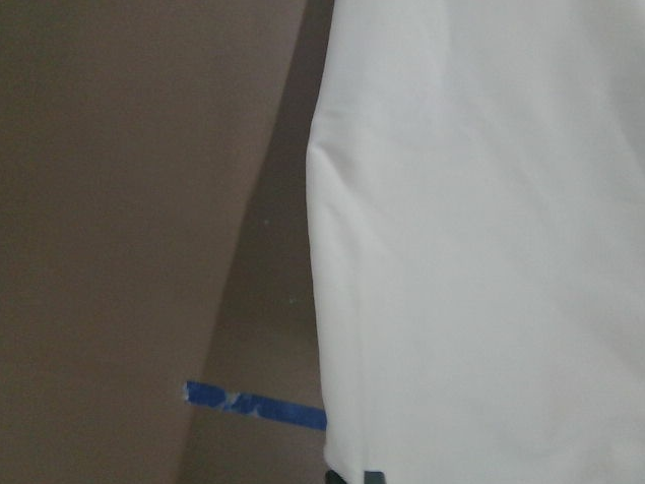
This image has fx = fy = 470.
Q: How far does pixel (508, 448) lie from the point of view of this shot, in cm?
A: Roughly 24.0 centimeters.
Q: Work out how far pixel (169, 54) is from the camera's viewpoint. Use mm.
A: It's about 210 millimeters away.
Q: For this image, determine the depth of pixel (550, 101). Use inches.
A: Roughly 9.5 inches from the viewpoint.
